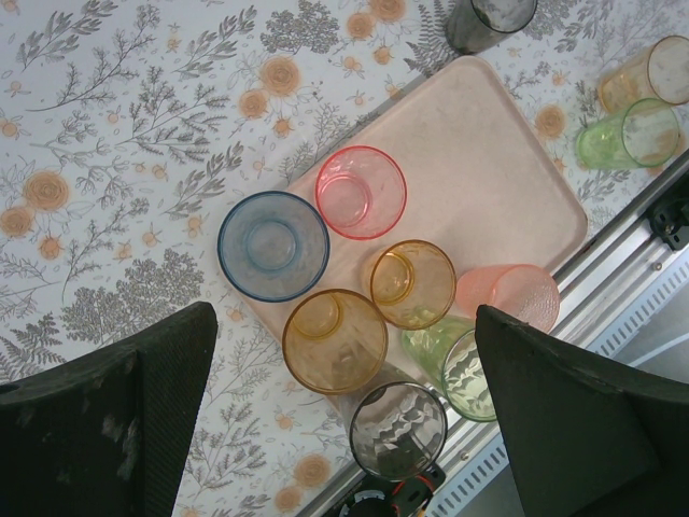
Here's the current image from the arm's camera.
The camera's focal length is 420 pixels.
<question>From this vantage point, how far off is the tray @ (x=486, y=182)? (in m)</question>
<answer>approximately 0.493 m</answer>
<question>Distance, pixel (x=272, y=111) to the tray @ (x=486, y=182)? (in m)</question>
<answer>approximately 0.256 m</answer>
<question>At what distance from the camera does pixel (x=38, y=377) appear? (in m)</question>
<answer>approximately 0.082 m</answer>
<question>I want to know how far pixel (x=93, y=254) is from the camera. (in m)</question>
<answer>approximately 0.422 m</answer>
